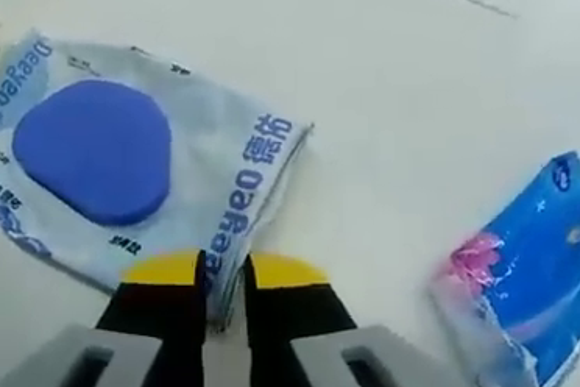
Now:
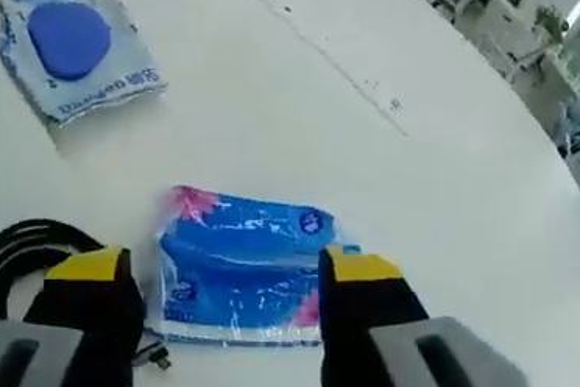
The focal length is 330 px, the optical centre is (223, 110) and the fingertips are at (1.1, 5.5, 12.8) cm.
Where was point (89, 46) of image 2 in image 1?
[140, 139]
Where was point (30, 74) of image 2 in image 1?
[76, 246]
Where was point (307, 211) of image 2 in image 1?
[555, 165]
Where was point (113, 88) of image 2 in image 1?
[243, 194]
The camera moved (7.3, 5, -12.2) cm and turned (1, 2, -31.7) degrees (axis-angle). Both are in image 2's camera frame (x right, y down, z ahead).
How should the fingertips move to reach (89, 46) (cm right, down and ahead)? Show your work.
Match in image 1: (140, 139)
Lens distortion: too large to triangulate
Depth by eye ~ 28.2 cm
Right of the camera ~ -12.4 cm
Down from the camera ~ -5.9 cm
From the fingertips = (right, down, depth) - fingertips = (-12.4, -5.9, 28.2) - (1.1, 5.5, 12.8) = (-13.5, -11.4, 15.4) cm
Is that point where the fingertips would close? no
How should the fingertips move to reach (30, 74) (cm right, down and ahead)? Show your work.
Match in image 1: (76, 246)
Lens distortion: too large to triangulate
Depth by eye ~ 24.7 cm
Right of the camera ~ -16.6 cm
Down from the camera ~ -3.1 cm
From the fingertips = (right, down, depth) - fingertips = (-16.6, -3.1, 24.7) - (1.1, 5.5, 12.8) = (-17.7, -8.6, 11.9) cm
Is that point where the fingertips would close? no
